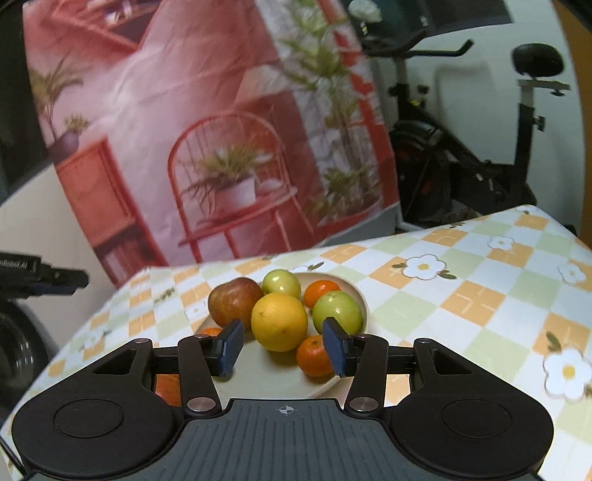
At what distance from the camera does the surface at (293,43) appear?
80.3 cm
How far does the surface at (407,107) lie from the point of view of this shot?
99.1 cm
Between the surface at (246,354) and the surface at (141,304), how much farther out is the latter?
20.2 cm
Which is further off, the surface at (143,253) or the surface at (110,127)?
the surface at (143,253)
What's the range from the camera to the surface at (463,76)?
85.0 cm
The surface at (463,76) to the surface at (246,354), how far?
139.8 cm
